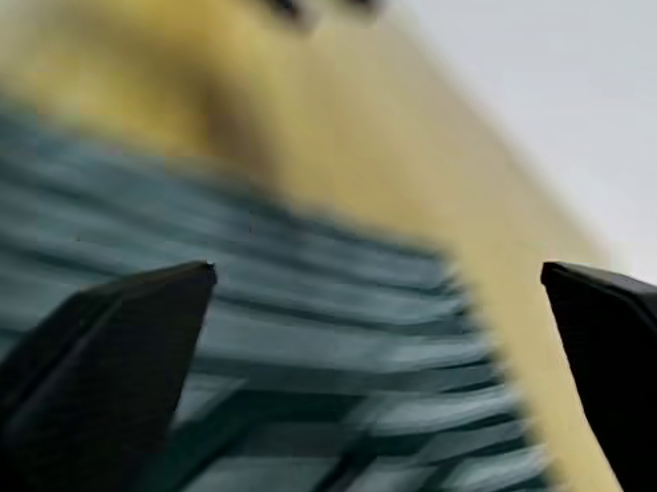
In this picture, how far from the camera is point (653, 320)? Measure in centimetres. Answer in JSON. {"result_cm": 6.0}
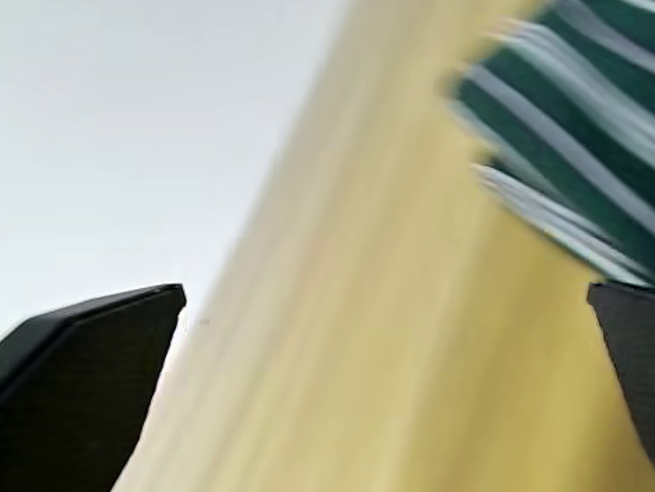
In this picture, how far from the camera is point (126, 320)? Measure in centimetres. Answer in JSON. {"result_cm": 8.0}
